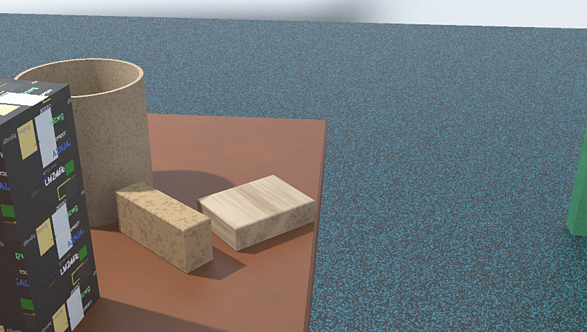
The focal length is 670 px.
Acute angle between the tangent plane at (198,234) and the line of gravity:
0°
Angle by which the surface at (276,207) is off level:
0°
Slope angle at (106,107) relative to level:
90°
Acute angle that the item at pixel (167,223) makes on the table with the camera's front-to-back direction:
47°
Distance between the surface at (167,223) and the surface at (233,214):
2.1in
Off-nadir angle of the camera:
64°
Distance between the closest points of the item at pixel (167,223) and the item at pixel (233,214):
0.7in
